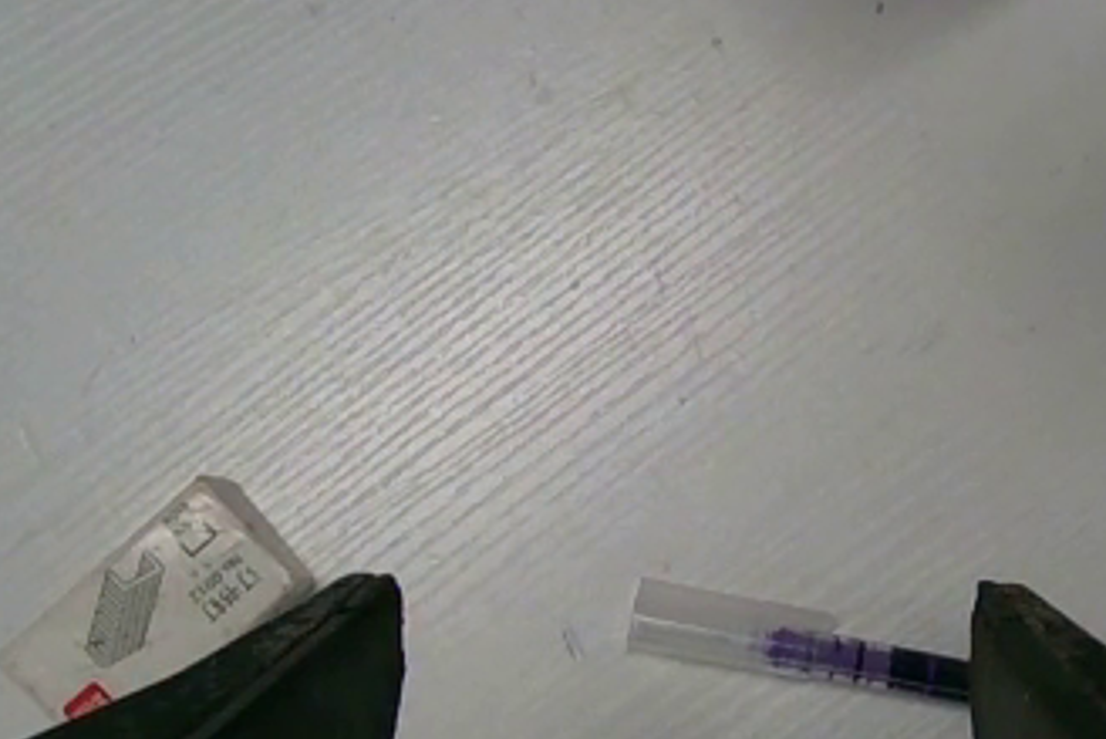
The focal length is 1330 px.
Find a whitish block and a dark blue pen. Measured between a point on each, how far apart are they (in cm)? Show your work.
Whitish block: at (156, 598), depth ≈ 26.2 cm
Dark blue pen: at (804, 646), depth ≈ 28.5 cm
Gap in the image plane ≈ 13.0 cm
Depth gap = 28.5 - 26.2 = 2.3 cm
Straight-line distance = √(gap in the image plane² + depth gap²) = √(13.0² + 2.3²) = 13.2 cm
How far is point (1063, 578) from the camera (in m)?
0.295
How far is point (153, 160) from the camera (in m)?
0.287
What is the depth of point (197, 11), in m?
0.292
